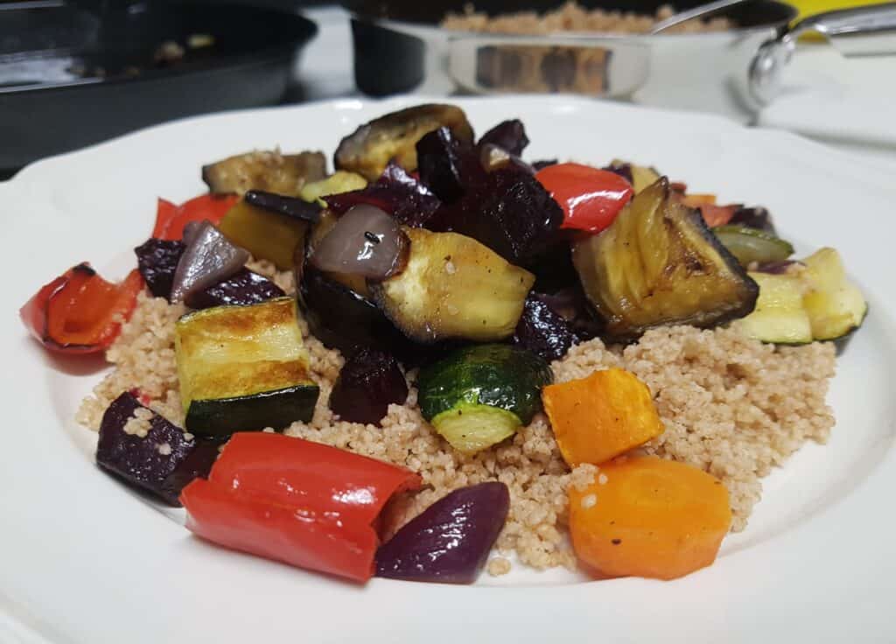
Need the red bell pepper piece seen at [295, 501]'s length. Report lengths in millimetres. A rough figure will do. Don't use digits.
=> fifty-one millimetres
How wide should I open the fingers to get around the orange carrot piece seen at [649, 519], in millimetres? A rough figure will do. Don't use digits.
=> thirty-six millimetres
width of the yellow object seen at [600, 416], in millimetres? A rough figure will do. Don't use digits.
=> twenty-five millimetres
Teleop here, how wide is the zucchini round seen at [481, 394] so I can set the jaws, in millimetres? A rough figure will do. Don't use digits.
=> thirty-three millimetres
